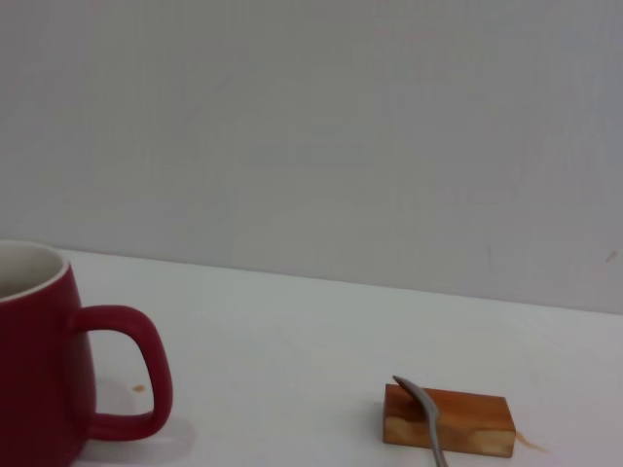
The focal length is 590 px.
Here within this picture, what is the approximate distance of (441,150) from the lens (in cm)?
42.3

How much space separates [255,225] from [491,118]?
0.195 metres

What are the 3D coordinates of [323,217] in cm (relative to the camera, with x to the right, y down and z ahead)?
(0.4, -1.4, 45.8)

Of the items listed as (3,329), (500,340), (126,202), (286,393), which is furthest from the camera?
(126,202)

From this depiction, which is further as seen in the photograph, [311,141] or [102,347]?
[311,141]

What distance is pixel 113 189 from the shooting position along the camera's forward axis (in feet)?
1.581

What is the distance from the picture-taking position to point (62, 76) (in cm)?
45.3

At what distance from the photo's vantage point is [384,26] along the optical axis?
40.0cm

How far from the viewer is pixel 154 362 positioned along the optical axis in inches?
9.43

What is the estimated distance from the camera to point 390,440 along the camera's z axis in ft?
0.928

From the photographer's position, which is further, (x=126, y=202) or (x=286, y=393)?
(x=126, y=202)

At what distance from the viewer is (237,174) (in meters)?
0.457

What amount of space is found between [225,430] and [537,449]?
15.1cm

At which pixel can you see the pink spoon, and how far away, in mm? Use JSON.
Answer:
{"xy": [431, 418], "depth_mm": 279}

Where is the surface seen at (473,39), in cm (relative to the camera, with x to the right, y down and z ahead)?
(10.3, -13.0, 39.3)

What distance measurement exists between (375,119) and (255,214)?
121 mm

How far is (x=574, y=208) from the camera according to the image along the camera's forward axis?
1.389 ft

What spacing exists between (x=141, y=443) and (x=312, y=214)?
22.9cm
